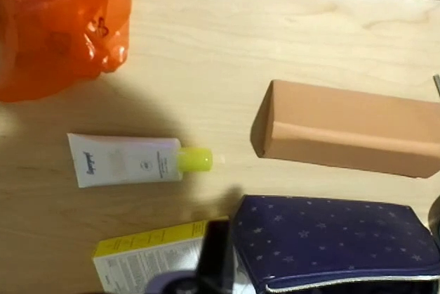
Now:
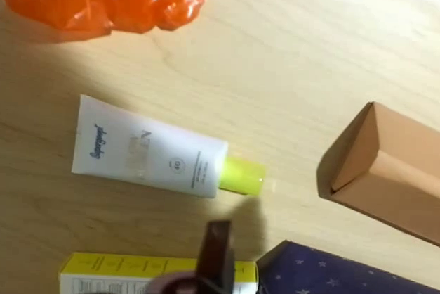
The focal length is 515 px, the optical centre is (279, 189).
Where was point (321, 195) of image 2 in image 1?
[258, 156]
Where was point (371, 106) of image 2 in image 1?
[272, 84]
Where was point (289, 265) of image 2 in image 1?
[247, 213]
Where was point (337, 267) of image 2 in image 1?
[282, 205]
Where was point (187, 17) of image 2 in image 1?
[120, 60]
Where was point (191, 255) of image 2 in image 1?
[181, 222]
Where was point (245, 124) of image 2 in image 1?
[187, 121]
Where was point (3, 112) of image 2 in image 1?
[21, 159]
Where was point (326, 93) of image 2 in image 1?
[238, 82]
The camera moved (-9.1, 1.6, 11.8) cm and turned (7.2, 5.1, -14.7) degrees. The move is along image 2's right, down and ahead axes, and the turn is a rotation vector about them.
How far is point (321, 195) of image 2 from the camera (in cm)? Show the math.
Same point in image 1: (258, 156)
Lens distortion: small
With the camera's turn undone = (258, 156) rotated by (-7.2, -5.1, 14.7) degrees = (213, 210)
Shift in x = 213 - 321 = -108 px
Pixels from centre = 213 - 279 = -66 px
Depth = (focal length · move right - pixels from centre · move ahead) / shift = (515 · (-9.1) - (-66) · 11.8) / (-108) = (-4686.5 - (-778.8)) / (-108) = -3907.7 / (-108) = 36.2 cm
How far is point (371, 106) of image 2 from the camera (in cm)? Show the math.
Same point in image 1: (272, 84)
Lens distortion: small
With the camera's turn undone = (272, 84) rotated by (-7.2, -5.1, 14.7) degrees = (245, 145)
Shift in x = 245 - 371 = -126 px
Pixels from centre = 245 - 279 = -34 px
Depth = (focal length · move right - pixels from centre · move ahead) / shift = (515 · (-9.1) - (-34) · 11.8) / (-126) = (-4686.5 - (-401.2)) / (-126) = -4285.3 / (-126) = 34.0 cm
